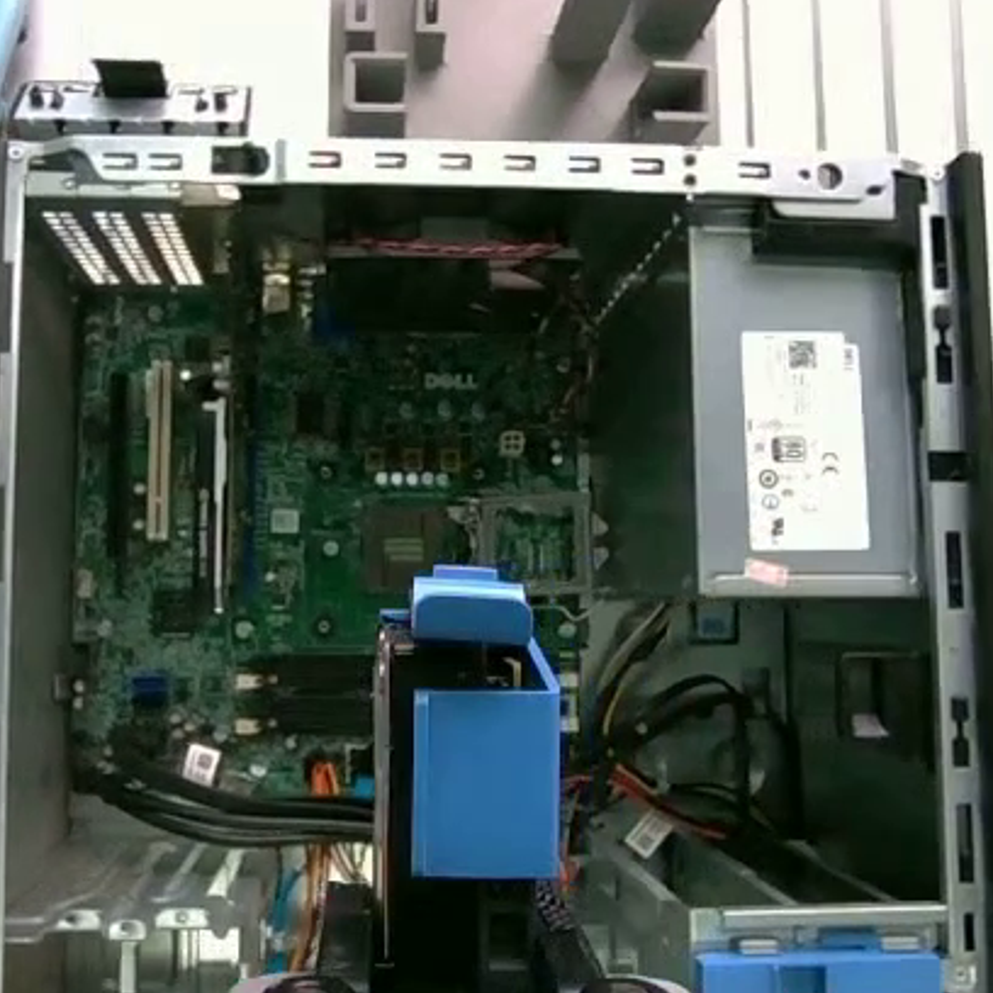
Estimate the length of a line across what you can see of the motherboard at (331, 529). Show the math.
Actual size ≈ 24.7 cm
Opposite edges: (75, 526), (591, 534)
Apparent size = sqrt((591 - 75)^2 + (534 - 526)^2) = 516 px
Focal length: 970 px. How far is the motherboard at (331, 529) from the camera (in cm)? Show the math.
Depth = focal length * actual size / apparent size = 970 * 24.7 / 516 = 46.4 cm
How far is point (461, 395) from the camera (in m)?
0.48
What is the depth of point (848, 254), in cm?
34.5
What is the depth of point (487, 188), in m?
0.33
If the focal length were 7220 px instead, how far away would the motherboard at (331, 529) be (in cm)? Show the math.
Depth = focal length * actual size / apparent size = 7220 * 24.7 / 516 = 345.6 cm
